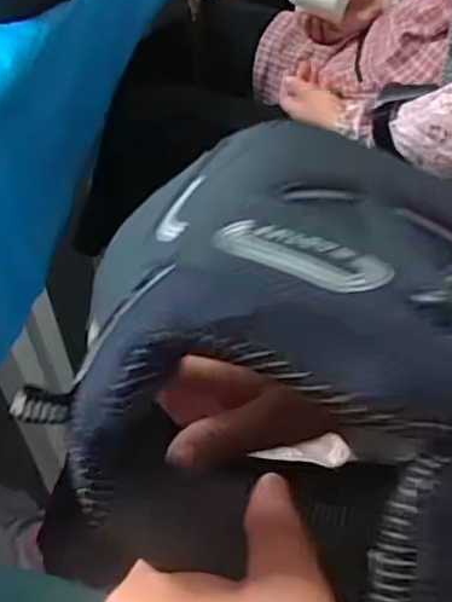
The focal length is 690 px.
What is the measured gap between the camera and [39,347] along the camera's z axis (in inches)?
35.05

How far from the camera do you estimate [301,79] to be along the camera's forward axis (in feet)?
2.82

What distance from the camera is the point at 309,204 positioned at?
0.700 feet

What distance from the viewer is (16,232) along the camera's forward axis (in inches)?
29.05

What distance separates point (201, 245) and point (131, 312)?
0.092 ft

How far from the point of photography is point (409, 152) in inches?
29.50

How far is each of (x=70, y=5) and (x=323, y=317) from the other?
735 mm

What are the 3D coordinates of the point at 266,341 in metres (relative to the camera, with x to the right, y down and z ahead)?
(0.010, 0.010, 0.175)

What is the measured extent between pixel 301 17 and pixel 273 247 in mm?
939

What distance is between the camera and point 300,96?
0.84m

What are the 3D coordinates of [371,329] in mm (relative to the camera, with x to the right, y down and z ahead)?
(36, 7, 172)

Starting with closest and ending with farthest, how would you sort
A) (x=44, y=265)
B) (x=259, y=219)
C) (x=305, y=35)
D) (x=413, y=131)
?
(x=259, y=219)
(x=413, y=131)
(x=44, y=265)
(x=305, y=35)

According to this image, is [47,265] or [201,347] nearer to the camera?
[201,347]

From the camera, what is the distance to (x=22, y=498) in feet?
3.64

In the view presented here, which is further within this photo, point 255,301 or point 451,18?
point 451,18

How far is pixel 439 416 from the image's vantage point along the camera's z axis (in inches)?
6.53

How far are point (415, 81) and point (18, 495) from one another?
2.797ft

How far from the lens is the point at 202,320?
0.592ft

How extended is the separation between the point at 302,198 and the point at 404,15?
70.7 centimetres

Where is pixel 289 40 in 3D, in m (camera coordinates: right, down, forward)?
(0.096, -0.397, 1.047)

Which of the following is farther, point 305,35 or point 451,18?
point 305,35

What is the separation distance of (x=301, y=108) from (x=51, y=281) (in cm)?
38.5

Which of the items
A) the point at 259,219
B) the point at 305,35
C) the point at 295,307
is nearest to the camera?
the point at 295,307
